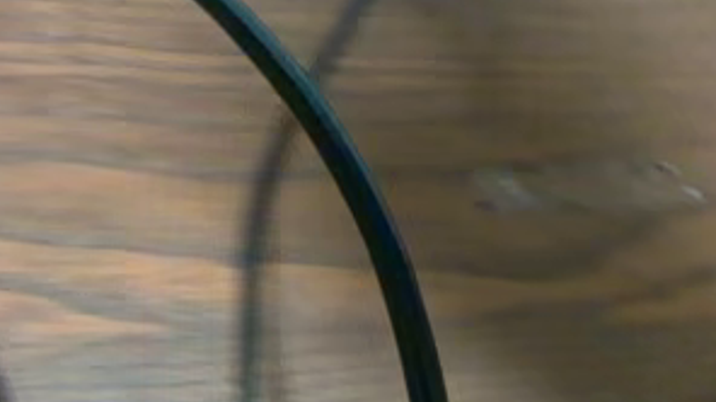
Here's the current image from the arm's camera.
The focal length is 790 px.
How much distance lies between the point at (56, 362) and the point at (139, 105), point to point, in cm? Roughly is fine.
About 8 centimetres.
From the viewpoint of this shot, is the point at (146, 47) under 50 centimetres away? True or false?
True.
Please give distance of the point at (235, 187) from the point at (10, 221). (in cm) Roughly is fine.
About 7 centimetres.
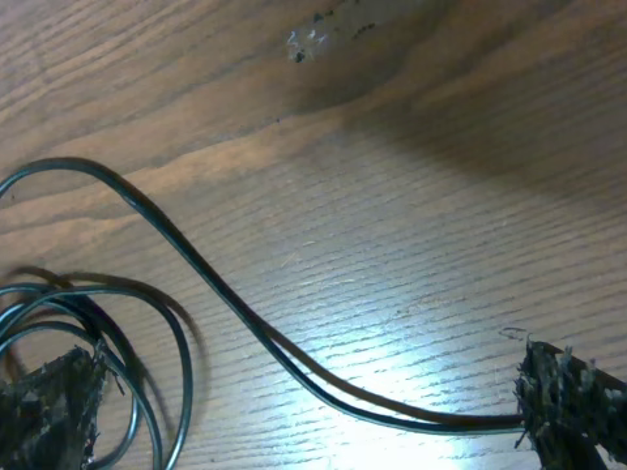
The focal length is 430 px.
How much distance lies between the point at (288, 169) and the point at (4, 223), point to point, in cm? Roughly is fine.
About 17 centimetres.
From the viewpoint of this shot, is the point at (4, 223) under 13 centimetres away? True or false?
False.
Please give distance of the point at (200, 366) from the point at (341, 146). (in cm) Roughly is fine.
About 13 centimetres.
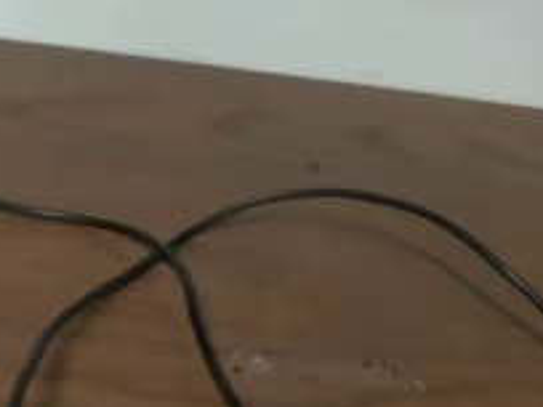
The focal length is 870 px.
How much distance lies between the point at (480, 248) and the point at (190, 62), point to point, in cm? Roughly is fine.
About 26 centimetres.
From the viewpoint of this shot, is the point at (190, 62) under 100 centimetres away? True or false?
True.
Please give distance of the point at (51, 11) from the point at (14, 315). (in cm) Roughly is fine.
About 29 centimetres.
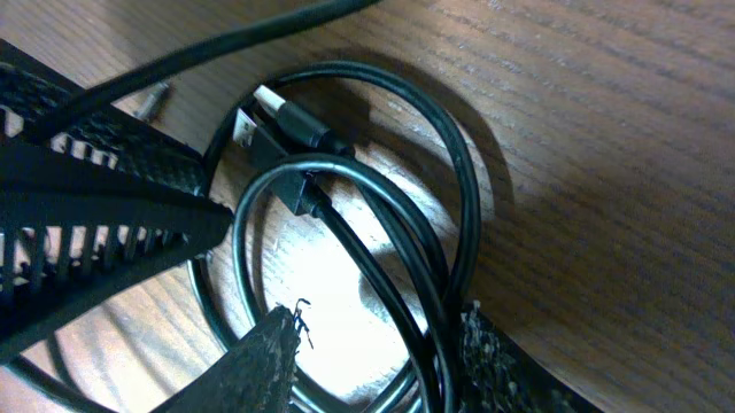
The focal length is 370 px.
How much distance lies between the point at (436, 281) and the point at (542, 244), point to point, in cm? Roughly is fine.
About 3 centimetres.
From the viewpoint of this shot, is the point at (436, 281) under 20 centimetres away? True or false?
True.
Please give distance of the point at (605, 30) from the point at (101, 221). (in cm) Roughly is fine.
About 12 centimetres.
